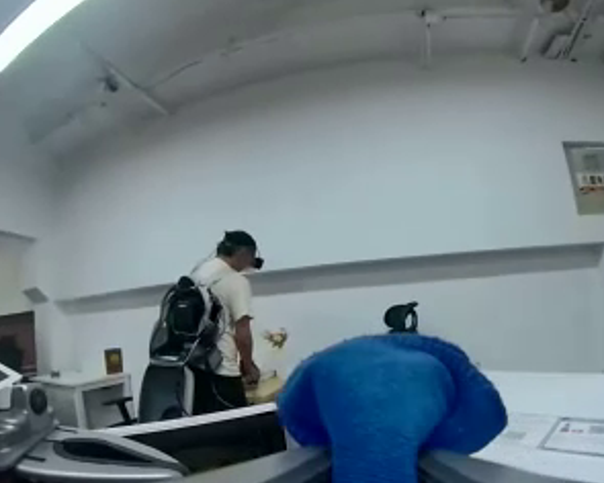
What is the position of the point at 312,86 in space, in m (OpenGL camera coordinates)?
(0.045, 1.215, -2.384)

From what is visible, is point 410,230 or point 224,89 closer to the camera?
point 410,230

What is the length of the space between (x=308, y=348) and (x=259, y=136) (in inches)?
64.56

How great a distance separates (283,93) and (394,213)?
1353 millimetres

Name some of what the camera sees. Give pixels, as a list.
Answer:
- cloth (387, 385)

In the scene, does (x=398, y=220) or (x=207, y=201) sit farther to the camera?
(x=207, y=201)

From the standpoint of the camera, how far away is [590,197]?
1.518 m

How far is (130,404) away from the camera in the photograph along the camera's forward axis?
2.395m

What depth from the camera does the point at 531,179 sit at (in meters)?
1.691

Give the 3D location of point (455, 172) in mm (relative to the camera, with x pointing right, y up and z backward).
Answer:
(987, 484, -1874)

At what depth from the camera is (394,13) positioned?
181.7cm

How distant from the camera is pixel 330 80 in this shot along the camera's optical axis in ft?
7.696

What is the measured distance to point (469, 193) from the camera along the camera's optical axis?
1813mm

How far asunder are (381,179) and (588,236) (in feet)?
4.765

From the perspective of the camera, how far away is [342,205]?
2.079m

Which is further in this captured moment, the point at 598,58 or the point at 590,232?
the point at 598,58

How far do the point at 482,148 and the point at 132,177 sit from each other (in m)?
2.934

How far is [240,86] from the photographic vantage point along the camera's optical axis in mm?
2632
